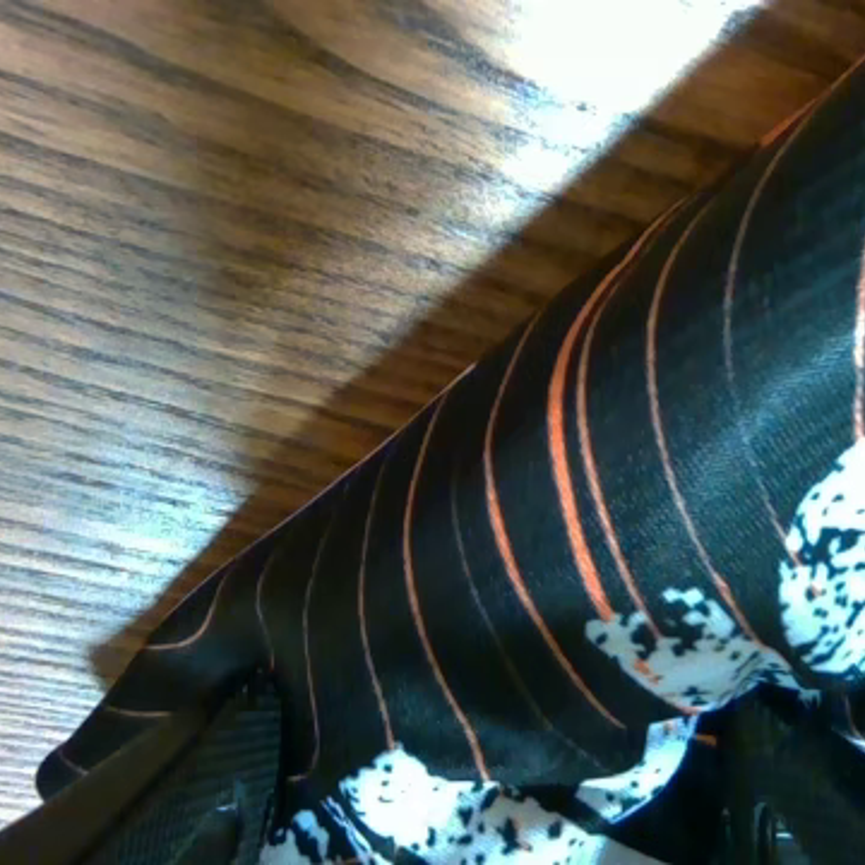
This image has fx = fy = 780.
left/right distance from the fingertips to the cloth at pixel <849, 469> It comes to 3.1 cm right.
